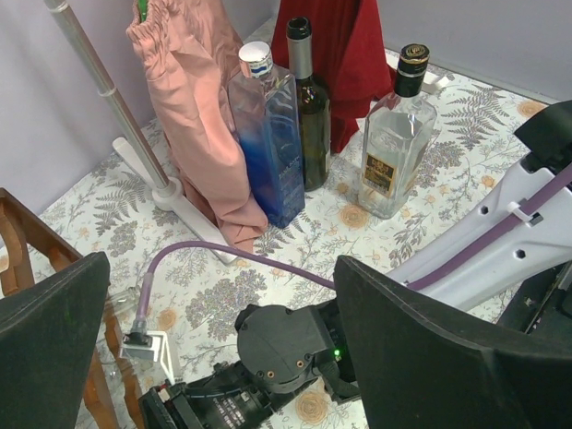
[request] Would shoving the pink garment @ <184, 39> leftward bring it closer to the middle of the picture?
[reply] No.
[request] If grasping right here misses the black-and-gold label @ <377, 171>, was the gripper too far to the right or left in the camera view?
[reply] Left.
